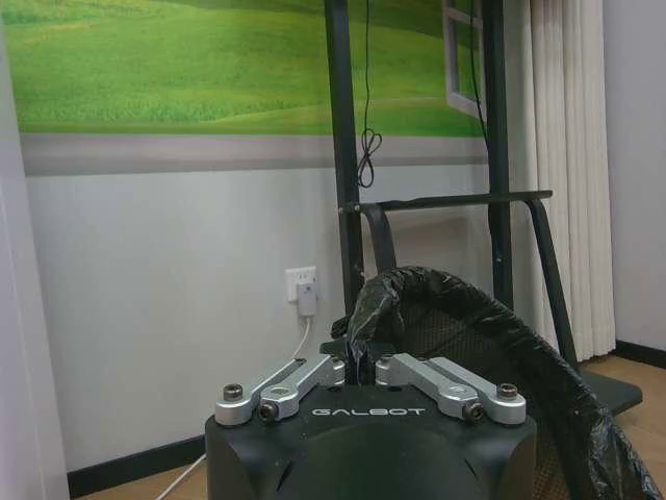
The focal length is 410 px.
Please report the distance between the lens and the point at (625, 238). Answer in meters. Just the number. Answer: 1.37
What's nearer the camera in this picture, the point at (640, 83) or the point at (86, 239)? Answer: point at (86, 239)
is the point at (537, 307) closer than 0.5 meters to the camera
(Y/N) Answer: N.
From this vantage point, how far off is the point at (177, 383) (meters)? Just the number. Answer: 0.96
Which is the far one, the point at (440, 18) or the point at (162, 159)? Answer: point at (440, 18)
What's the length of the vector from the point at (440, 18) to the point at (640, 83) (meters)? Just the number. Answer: 0.67
